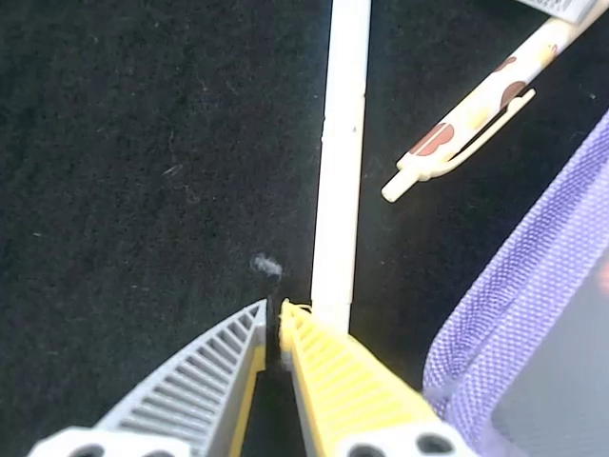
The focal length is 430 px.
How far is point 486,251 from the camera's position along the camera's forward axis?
135 millimetres

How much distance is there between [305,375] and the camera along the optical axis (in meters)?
0.097

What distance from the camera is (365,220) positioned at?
0.134 m

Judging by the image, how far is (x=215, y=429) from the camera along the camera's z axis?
3.17 inches

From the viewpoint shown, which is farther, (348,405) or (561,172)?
(561,172)

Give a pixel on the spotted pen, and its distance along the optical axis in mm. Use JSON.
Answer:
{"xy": [485, 105], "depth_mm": 133}

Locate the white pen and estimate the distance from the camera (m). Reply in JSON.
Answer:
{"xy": [336, 162], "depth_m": 0.135}

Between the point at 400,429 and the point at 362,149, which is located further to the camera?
the point at 362,149

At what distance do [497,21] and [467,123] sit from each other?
41 mm

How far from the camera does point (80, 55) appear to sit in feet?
0.447

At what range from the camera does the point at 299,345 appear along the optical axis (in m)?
0.107

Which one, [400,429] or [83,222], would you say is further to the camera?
[83,222]

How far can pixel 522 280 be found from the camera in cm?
13.1

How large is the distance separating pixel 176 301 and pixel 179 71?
2.82 inches

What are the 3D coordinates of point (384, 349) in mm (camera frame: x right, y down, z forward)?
(27, 38, 131)

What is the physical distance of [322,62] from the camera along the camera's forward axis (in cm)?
14.0

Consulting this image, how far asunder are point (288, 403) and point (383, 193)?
2.72 inches

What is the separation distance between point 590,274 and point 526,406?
4.5 cm

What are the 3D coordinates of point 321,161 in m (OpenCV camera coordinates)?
(0.009, -0.020, 0.136)
